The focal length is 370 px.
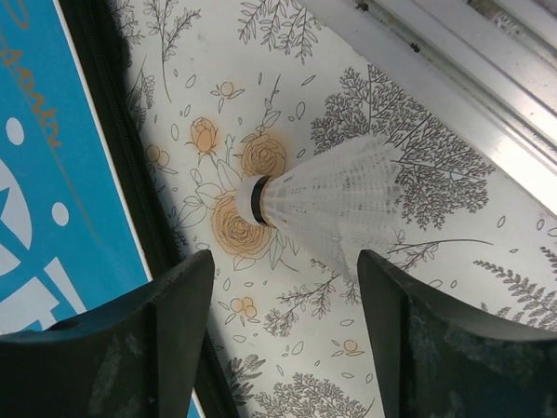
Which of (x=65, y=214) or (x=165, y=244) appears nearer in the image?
(x=165, y=244)

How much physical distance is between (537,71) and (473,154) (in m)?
0.042

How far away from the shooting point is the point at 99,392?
6.3 centimetres

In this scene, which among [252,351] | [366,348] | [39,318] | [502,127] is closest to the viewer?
[502,127]

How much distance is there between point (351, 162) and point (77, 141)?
15.7 centimetres

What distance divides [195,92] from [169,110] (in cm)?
2.1

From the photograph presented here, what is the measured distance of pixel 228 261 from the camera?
0.221 m

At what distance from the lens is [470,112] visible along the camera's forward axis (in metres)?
0.163

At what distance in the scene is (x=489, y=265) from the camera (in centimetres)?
17.0

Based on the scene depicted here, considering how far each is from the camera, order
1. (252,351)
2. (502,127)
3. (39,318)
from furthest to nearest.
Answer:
(39,318) > (252,351) > (502,127)

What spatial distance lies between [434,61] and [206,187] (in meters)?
0.137

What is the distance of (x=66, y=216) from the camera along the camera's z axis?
0.773 feet

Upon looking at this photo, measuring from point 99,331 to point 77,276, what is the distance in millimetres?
204

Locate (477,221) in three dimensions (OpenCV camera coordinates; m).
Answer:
(0.094, 0.006, 0.168)

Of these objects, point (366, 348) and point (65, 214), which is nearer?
point (366, 348)

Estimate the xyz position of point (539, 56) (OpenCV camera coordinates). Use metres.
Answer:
(0.111, -0.065, 0.151)

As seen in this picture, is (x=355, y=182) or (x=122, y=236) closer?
(x=355, y=182)

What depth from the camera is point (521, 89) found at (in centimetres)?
15.5

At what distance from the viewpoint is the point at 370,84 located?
0.572 ft

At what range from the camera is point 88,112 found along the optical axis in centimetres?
20.2

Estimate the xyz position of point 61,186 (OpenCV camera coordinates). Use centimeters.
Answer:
(-13.6, -1.4, 23.1)

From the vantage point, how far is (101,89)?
0.199 meters
